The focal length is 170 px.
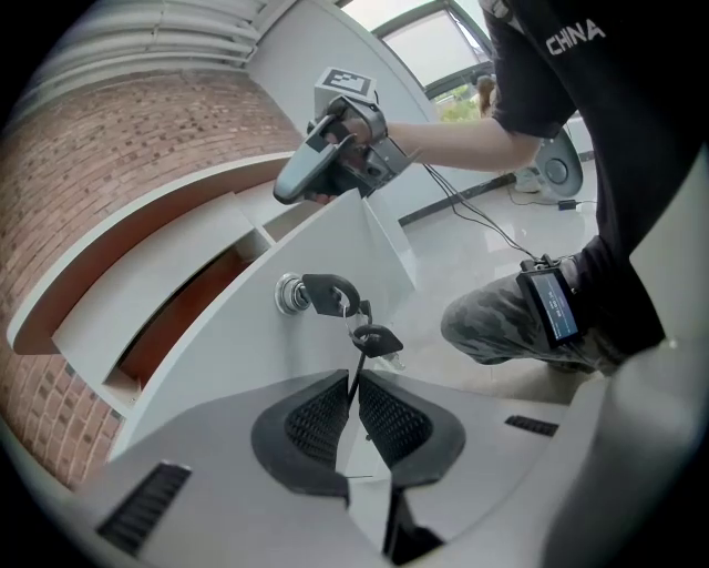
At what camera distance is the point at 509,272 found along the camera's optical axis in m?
0.615

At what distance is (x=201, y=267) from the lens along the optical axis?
188mm

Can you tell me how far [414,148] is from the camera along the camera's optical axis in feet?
0.565

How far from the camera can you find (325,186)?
0.184 metres

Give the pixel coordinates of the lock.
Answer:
[293,295]

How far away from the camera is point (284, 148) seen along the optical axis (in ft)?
3.808

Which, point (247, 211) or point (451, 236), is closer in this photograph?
point (247, 211)

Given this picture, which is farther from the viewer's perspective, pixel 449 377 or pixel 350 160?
pixel 449 377

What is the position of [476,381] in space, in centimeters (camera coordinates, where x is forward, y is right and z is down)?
(41.2, 38.2, 29.8)

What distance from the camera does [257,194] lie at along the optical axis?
0.301 m

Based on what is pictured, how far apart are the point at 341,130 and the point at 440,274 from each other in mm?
898

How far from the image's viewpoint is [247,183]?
0.256m

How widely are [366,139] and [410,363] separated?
672 mm

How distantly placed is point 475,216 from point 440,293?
840mm

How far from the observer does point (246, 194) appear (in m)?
0.279

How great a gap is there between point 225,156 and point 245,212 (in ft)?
3.400

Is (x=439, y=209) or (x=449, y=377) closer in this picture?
(x=449, y=377)

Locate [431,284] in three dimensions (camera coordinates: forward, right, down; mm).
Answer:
(861, 419, -4)
